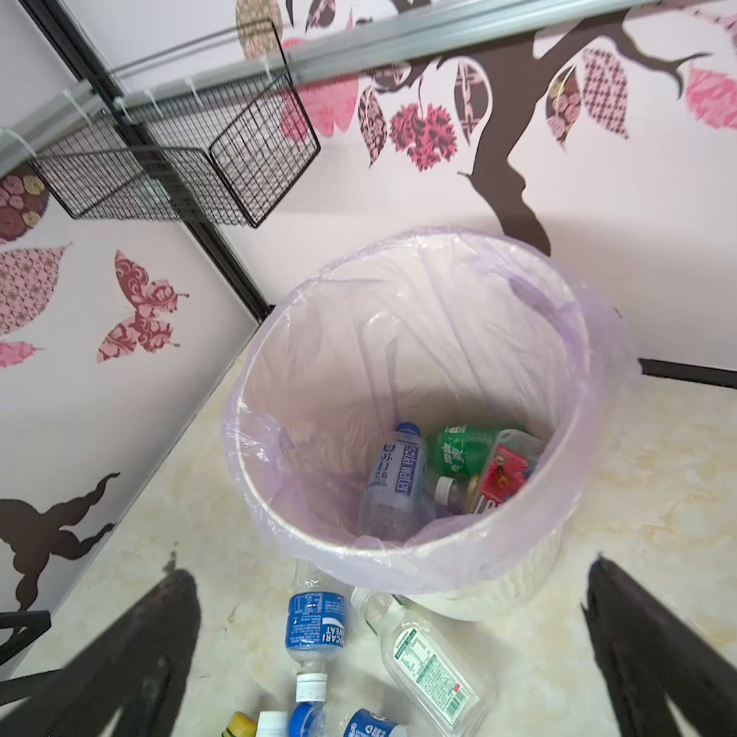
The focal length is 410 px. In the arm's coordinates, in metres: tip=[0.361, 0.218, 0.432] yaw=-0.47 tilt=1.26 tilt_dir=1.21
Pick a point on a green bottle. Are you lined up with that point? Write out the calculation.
Green bottle: at (459, 446)
Spot straight below the gripper: (523, 730)
Gap right in the image: about -0.016 m
Gap up in the image: about 0.244 m
Image right, in the arm's axes = (cos(yaw), sin(yaw)) = (cos(-0.47), sin(-0.47)) = (0.892, -0.453)
Image up, in the arm's axes = (-sin(yaw), cos(yaw)) = (0.453, 0.892)
Move = gap right * image right + gap up * image up = -0.016 * (0.892, -0.453) + 0.244 * (0.453, 0.892) = (0.096, 0.225) m
Target = tip + move = (0.361, 0.218) + (0.096, 0.225) = (0.457, 0.443) m
Length of the move = sqrt(0.096^2 + 0.225^2) = 0.245 m
Lined up (within 0.02 m)? 0.245 >= 0.02, so no
